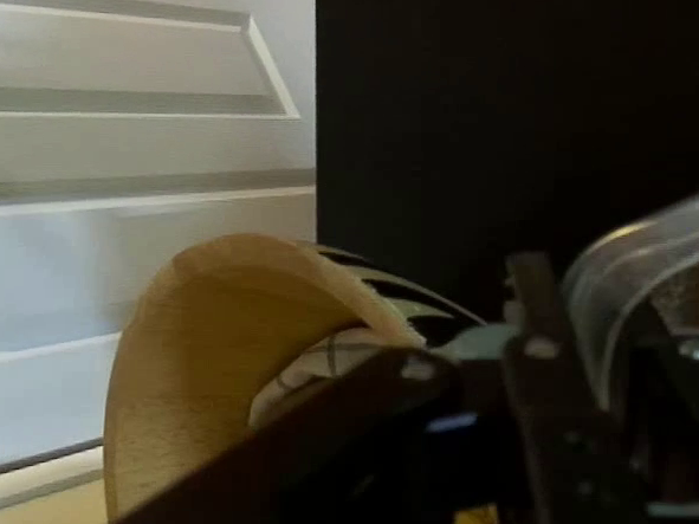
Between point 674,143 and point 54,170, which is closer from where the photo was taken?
point 674,143

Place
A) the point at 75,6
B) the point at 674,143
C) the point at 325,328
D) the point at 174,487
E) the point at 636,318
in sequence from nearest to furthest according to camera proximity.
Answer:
the point at 174,487
the point at 636,318
the point at 674,143
the point at 325,328
the point at 75,6

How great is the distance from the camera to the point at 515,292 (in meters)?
0.15

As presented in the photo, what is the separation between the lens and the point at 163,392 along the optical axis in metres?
0.49

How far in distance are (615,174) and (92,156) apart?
0.86m

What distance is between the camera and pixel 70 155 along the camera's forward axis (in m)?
1.12

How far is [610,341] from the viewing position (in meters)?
0.14

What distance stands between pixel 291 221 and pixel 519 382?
1171 mm

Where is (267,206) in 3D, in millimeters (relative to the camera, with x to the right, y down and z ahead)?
(-117, -82, 1273)

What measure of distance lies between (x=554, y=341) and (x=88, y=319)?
94.6cm

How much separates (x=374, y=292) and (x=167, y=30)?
111.3 cm

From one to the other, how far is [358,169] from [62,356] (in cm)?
55.9

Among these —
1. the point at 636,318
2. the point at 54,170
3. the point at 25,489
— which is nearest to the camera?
the point at 636,318

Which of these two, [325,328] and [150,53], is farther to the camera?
[150,53]

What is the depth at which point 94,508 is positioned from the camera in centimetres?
85.4

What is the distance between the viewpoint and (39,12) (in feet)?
4.00

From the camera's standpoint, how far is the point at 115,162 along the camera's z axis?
45.44 inches

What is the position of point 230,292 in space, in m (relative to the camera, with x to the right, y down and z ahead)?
(-0.059, 0.015, 0.440)

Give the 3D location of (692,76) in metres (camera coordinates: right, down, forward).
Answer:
(0.155, -0.084, 0.380)

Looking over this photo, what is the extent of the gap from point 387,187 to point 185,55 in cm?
89.8

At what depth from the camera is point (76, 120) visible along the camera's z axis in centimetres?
115.7

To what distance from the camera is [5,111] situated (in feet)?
3.62
